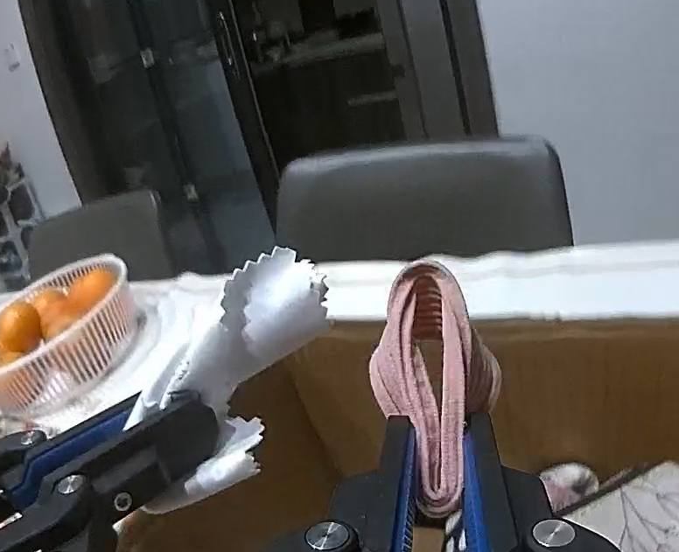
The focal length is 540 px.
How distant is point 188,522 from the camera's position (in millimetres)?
194

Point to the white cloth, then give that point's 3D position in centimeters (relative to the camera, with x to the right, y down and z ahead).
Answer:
(262, 316), at (-2.2, 1.1, 15.1)

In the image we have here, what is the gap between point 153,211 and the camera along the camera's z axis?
796 mm

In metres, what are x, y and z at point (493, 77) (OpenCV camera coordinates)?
(0.360, -0.488, 1.215)

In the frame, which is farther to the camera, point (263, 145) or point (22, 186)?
point (22, 186)

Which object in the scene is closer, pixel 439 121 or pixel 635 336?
pixel 635 336

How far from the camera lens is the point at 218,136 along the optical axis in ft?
5.693

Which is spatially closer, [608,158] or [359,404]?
[359,404]

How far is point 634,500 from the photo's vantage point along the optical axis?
16.5 cm

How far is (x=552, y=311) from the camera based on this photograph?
446mm

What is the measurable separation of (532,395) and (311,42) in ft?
11.981

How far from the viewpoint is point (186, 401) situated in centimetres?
14.2

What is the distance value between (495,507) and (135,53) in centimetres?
192.2

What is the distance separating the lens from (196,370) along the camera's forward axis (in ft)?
0.477

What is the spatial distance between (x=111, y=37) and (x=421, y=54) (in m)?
1.093

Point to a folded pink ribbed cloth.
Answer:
(438,351)

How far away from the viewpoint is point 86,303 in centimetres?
61.1

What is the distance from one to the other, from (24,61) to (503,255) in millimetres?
1973

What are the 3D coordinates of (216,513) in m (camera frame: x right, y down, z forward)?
(-0.055, 0.099, 0.210)
